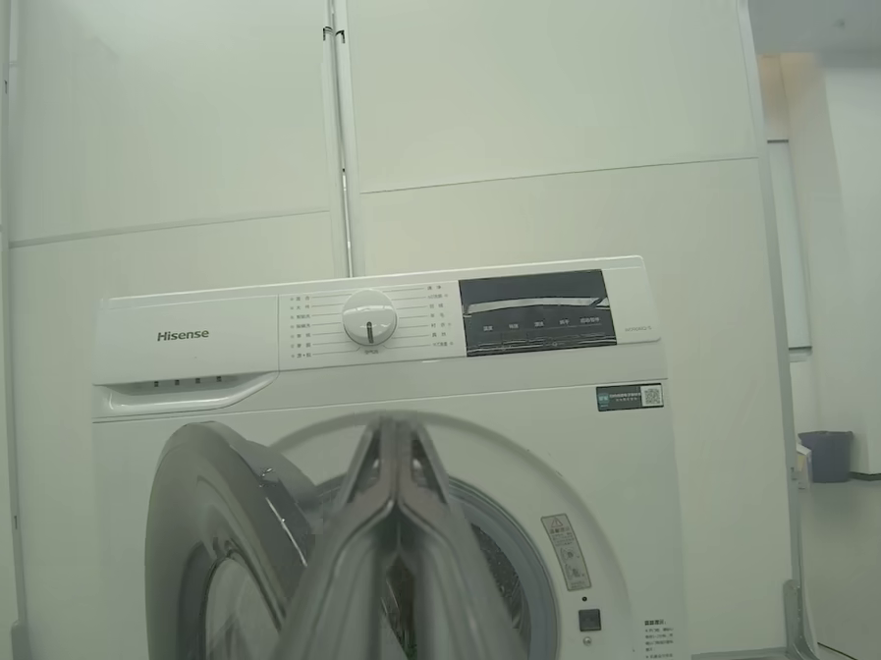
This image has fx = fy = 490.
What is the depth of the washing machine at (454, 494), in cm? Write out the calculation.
Actual span ≈ 53.1 cm
Endpoints: (99, 518), (676, 480)
Span in pixels = √((676 - 99)² + (518 - 480)²) = 578 px
Distance = focal length · actual span / span in pixels = 490 · 53.1 / 578 = 45.0 cm
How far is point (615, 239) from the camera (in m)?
0.969
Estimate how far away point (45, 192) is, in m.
1.040
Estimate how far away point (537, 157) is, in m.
0.972
